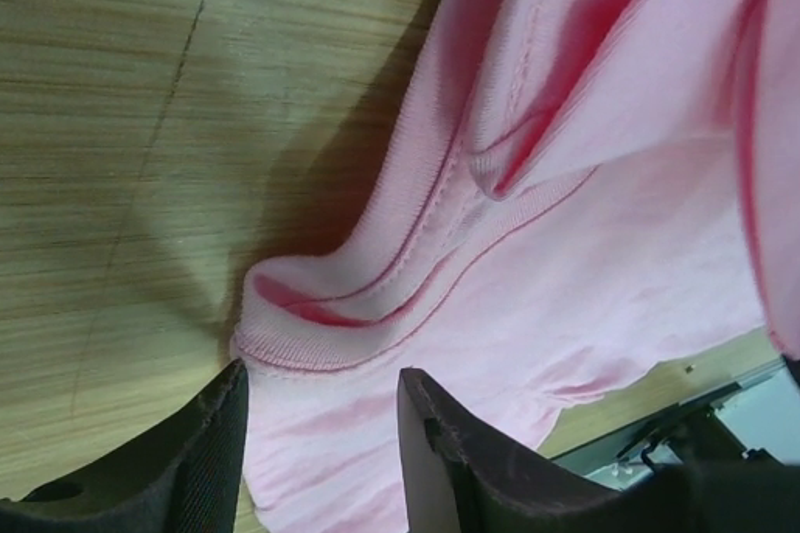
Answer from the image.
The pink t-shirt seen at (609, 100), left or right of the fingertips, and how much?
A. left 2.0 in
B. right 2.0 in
B
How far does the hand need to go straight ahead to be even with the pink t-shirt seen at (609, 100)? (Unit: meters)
0.015 m
